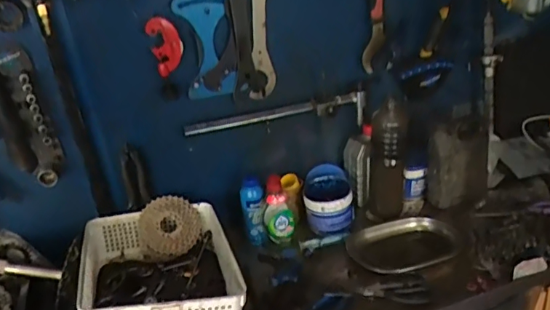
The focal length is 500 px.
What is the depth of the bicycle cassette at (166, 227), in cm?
100.4
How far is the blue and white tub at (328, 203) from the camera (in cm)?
107.8
